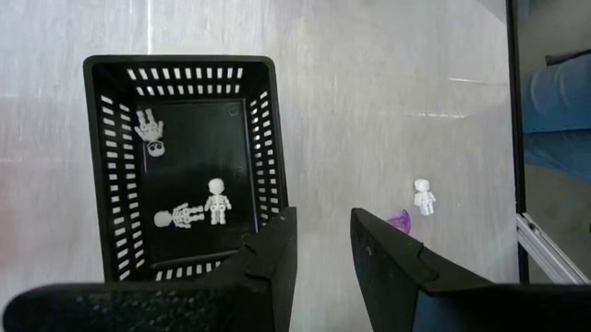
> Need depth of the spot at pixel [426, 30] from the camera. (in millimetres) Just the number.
302
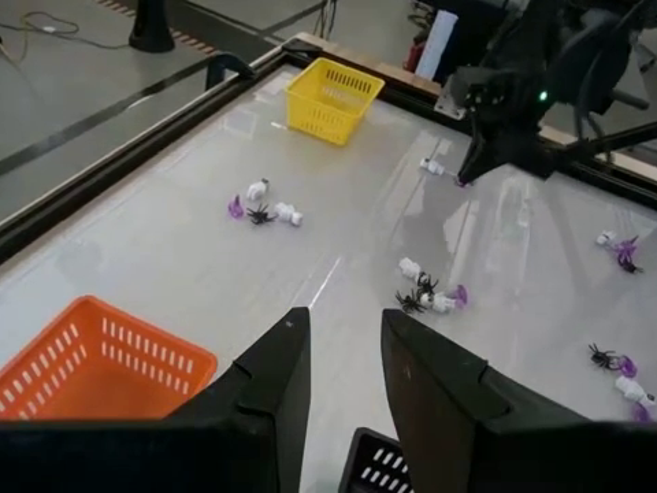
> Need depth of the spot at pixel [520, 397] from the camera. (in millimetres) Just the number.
65
